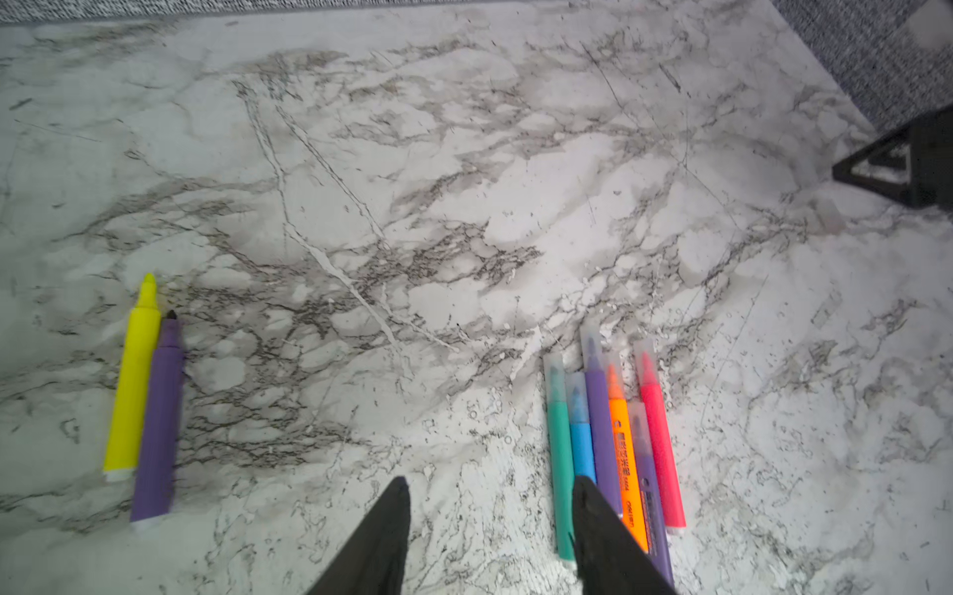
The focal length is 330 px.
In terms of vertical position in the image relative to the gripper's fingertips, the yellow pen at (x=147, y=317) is further up.
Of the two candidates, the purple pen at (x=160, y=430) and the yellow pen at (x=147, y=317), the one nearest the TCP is the purple pen.
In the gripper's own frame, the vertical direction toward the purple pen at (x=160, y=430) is down.
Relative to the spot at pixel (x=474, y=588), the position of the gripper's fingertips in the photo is higher.
